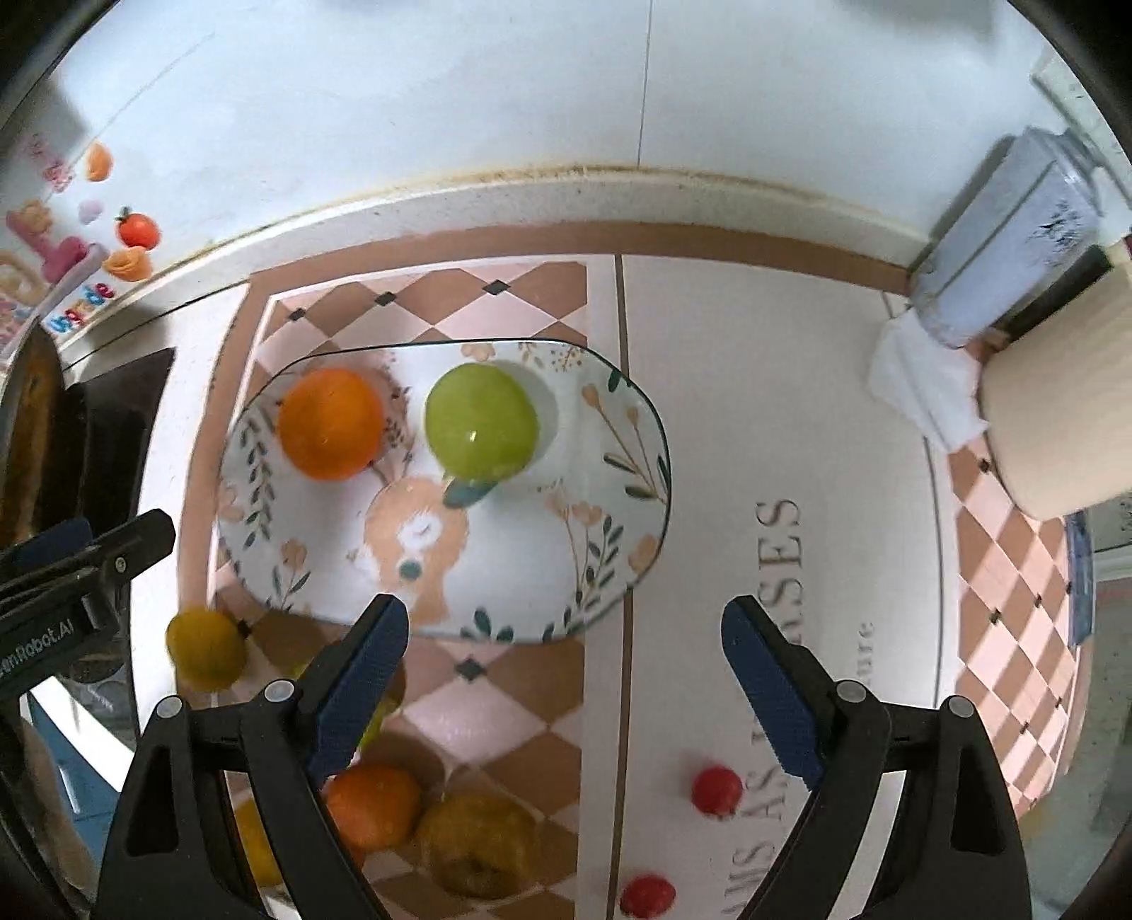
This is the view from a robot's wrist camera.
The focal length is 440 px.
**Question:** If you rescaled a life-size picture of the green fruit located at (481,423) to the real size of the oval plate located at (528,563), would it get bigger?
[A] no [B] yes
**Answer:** B

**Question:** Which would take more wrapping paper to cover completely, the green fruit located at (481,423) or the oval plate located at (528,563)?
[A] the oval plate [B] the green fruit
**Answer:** A

